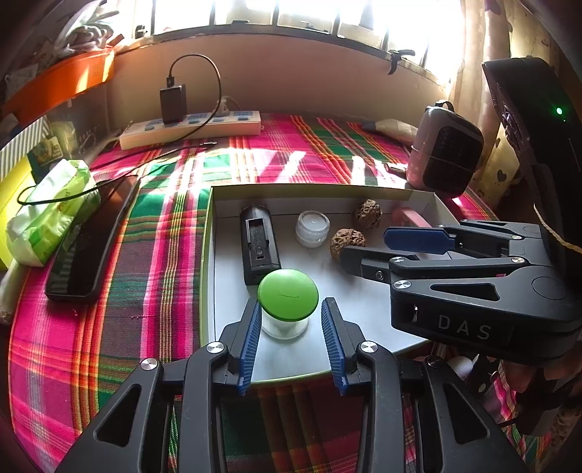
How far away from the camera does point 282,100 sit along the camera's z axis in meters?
0.436

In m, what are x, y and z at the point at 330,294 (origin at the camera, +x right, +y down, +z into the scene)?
(0.029, 0.034, 0.157)

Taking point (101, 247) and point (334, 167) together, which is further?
point (334, 167)

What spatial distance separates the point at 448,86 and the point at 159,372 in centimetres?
83.7

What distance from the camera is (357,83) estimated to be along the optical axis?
42.4cm

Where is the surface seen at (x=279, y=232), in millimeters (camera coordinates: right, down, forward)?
(-9, -12, 190)

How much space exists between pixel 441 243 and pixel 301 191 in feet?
0.396

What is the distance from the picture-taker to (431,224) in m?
0.226

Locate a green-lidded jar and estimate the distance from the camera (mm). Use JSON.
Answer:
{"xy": [287, 302], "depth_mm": 116}

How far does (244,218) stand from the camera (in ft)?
0.556

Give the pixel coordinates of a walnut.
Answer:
(346, 242)

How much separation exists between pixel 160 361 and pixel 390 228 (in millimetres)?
189

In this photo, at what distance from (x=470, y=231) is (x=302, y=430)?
0.525 feet

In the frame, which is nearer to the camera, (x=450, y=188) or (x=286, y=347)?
(x=286, y=347)

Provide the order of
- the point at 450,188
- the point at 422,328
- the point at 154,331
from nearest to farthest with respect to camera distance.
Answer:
1. the point at 422,328
2. the point at 154,331
3. the point at 450,188

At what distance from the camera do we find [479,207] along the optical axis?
0.314 metres

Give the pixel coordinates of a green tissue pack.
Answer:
(51, 211)

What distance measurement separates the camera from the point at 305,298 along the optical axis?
118 mm

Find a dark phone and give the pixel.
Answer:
(91,240)

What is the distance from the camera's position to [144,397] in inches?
1.85

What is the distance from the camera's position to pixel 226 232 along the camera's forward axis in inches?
7.19
